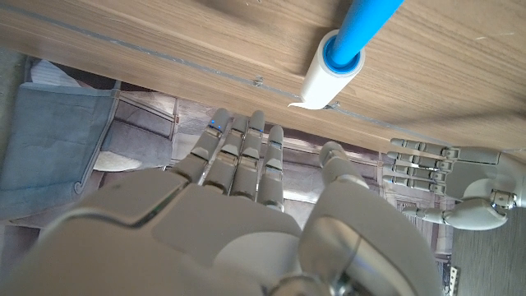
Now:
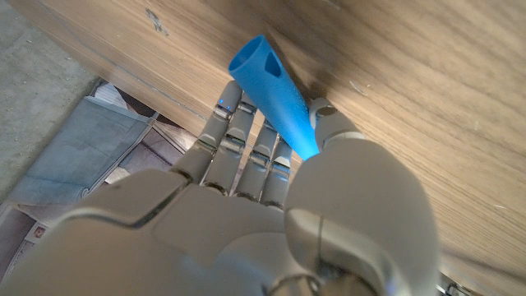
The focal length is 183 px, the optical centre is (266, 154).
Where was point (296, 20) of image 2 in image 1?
out of view
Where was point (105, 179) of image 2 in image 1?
[93, 167]
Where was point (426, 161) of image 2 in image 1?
[424, 9]
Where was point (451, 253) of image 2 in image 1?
[430, 118]
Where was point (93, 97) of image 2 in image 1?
[31, 83]
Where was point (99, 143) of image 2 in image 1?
[67, 133]
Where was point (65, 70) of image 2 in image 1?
out of view
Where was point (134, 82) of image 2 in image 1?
[81, 42]
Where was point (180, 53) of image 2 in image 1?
out of view
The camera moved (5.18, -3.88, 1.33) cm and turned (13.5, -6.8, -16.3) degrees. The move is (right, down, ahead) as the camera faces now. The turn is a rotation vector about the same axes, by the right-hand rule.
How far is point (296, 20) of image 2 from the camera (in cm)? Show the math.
Same point in image 1: out of view, so can't triangulate
Depth by eye ≈ 10.0 cm
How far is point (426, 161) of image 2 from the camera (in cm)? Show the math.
Same point in image 1: (424, 9)
Lens distortion: small, but non-square pixels can throw off triangulation
Depth by eye ≈ 14.6 cm
